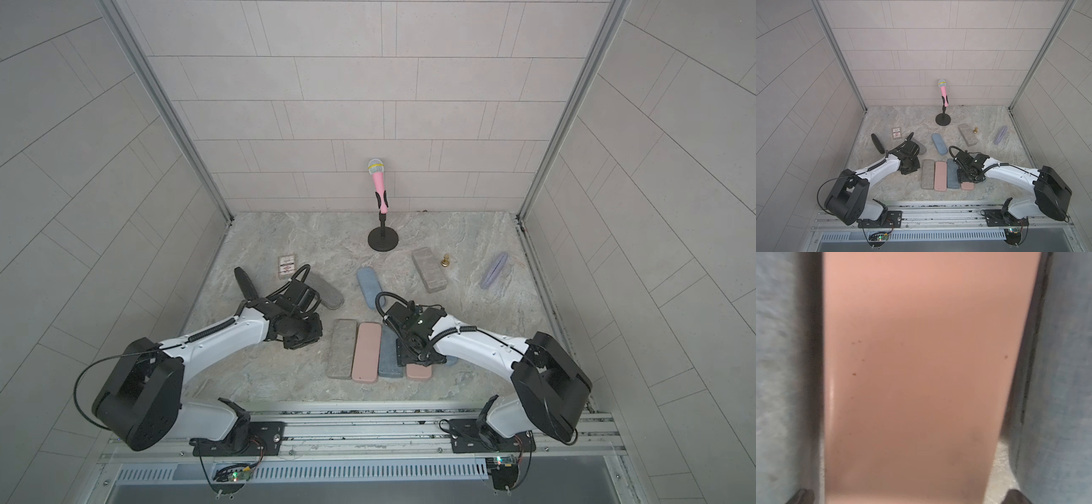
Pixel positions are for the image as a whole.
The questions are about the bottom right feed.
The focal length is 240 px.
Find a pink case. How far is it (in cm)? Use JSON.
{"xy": [931, 284], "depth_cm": 7.3}
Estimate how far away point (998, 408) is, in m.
0.08
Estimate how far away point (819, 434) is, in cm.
10.3
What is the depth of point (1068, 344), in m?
0.08
